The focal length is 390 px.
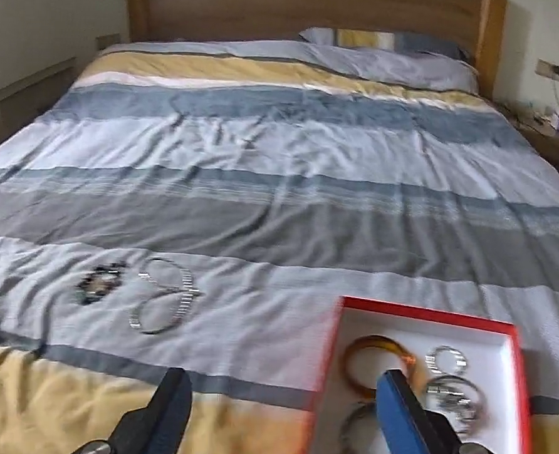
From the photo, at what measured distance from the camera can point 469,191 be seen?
2.261 feet

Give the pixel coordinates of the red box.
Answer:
[521, 352]

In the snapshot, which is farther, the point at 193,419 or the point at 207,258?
the point at 207,258

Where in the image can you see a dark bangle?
(361, 436)

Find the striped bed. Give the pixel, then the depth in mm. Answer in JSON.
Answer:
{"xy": [251, 201], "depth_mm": 644}

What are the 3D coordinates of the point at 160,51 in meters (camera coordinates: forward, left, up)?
(1.513, 0.511, 0.781)

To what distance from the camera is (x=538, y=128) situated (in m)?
1.463

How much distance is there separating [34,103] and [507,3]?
2.476 meters

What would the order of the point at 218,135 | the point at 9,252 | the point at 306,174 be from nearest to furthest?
the point at 9,252 → the point at 306,174 → the point at 218,135

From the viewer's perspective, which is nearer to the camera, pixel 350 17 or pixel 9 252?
pixel 9 252

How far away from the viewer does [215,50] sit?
4.923 ft

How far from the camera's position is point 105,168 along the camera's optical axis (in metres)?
0.771

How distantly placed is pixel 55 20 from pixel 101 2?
11.06 inches

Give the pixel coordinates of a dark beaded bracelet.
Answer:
(98,283)

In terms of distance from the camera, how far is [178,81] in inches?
53.19

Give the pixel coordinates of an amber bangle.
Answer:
(370,358)

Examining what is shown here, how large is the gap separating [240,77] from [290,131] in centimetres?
56.5

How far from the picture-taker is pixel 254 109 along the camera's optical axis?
107.4cm

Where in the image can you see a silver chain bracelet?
(163, 299)

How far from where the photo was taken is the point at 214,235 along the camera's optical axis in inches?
22.25

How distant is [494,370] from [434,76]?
1.359m

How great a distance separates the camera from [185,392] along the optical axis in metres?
0.105

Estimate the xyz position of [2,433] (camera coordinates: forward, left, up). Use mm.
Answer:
(280, 291, -201)
